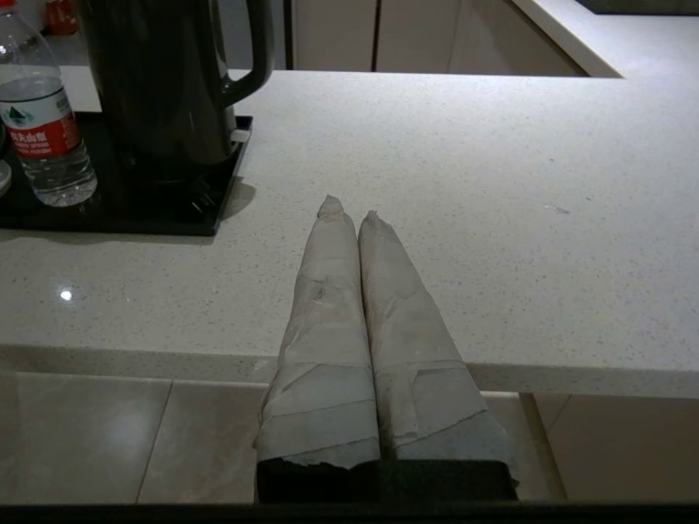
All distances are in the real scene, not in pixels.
The direct distance between point (255, 372) and point (119, 405) works out to 100.7 cm.
The direct distance between point (198, 38) and point (681, 379) works out to 49.7 cm.
The direct distance between point (199, 410) and point (507, 49) works out to 130.2 cm.
Seen from the camera, point (336, 25) lies at a depth of 172.1 cm.
